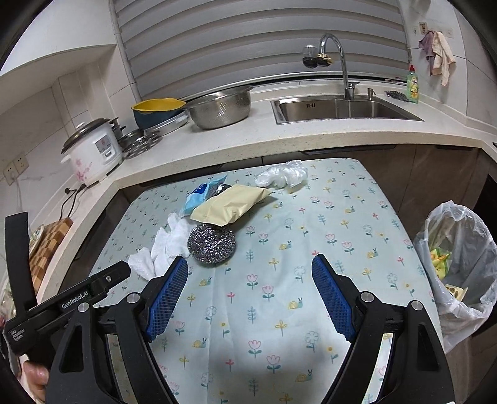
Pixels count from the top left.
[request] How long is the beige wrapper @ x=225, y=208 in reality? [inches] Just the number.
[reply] 5
